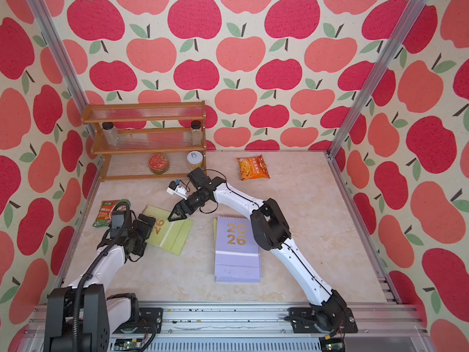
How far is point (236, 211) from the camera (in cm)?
76.0
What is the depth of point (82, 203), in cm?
106.2
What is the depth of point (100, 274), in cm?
49.4
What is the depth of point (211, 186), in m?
0.82
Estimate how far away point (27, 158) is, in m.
0.73
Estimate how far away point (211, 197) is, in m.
0.81
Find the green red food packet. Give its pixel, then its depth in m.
(106, 206), 1.002 m
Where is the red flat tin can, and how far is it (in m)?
(158, 163), 1.120 m
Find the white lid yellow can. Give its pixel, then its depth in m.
(194, 157), 1.117 m
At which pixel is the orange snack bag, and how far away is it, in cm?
(248, 166), 111.6 cm
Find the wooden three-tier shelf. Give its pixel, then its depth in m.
(156, 138), 1.194 m
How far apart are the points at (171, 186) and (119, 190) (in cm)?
29.9
